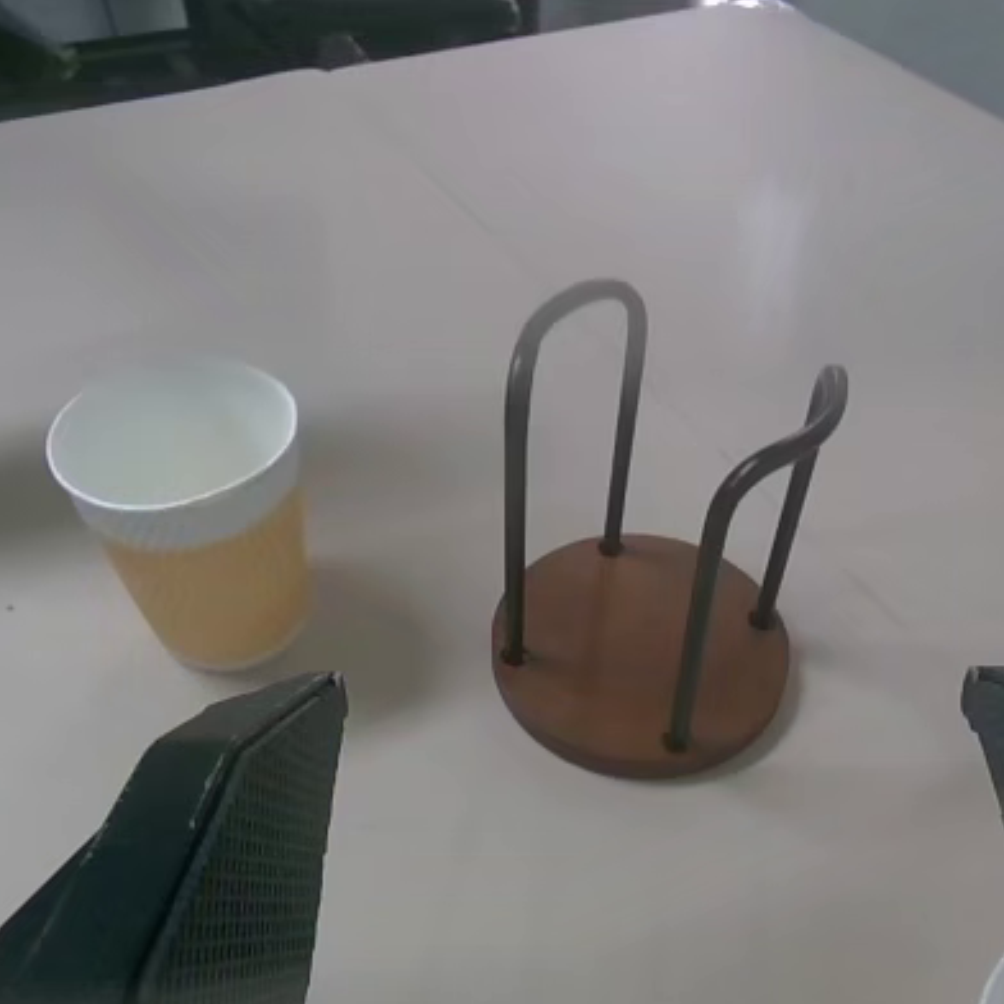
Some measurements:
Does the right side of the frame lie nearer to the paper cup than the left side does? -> No
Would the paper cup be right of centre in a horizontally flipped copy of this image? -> Yes
